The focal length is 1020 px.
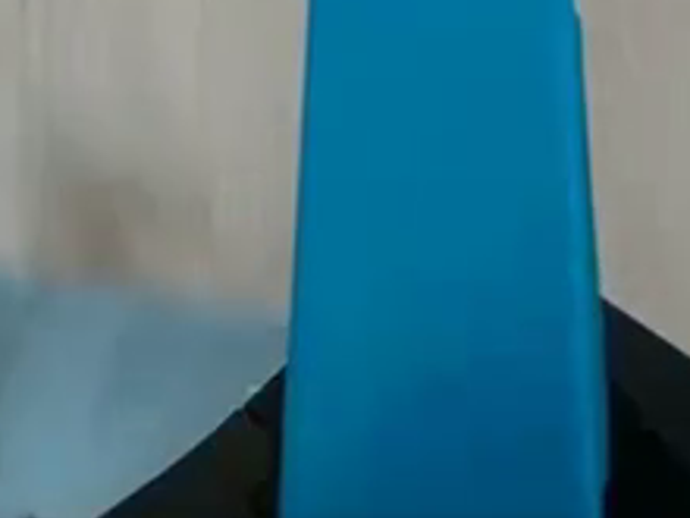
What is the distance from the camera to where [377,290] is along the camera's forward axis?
64 mm

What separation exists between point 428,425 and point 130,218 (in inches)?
7.96

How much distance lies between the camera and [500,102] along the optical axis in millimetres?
67

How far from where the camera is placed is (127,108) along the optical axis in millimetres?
255

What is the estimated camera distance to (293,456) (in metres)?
0.062

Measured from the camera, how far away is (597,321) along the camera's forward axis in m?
0.063

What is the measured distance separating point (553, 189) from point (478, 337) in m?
0.011

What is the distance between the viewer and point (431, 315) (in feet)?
0.208

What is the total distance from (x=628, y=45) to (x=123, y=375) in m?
0.153

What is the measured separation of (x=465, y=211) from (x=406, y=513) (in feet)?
0.062

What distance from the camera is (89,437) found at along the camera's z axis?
25.2cm

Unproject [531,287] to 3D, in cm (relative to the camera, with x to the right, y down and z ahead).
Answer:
(1.2, 0.2, 6.3)

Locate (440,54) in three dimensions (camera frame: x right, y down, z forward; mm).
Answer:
(7, -14, 69)

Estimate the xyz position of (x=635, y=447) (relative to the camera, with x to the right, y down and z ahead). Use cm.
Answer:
(2.1, 1.4, 7.5)

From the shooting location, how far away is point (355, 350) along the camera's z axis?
63mm

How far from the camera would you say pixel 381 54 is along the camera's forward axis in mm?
70

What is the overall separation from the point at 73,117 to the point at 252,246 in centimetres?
5.5
